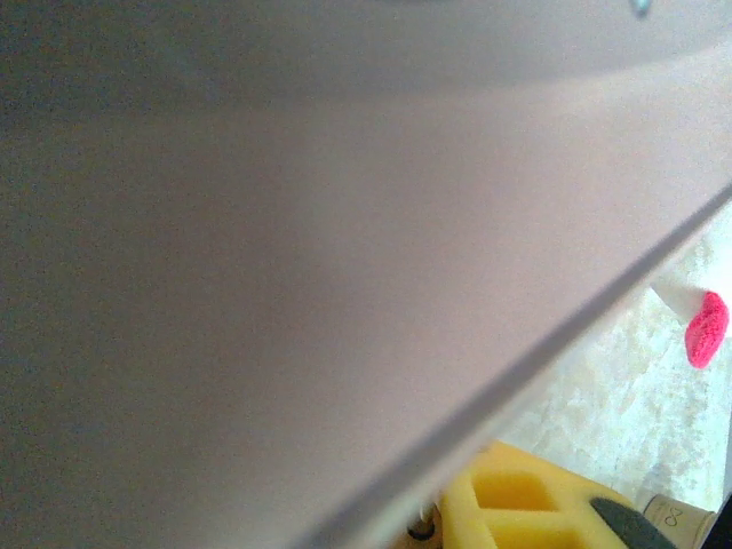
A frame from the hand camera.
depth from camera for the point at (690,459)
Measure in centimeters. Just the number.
37.4
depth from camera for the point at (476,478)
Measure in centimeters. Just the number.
7.1
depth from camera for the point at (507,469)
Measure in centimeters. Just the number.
7.0
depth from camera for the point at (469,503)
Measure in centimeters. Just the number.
6.3
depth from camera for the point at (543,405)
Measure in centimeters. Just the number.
20.1
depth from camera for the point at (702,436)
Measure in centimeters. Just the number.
39.7
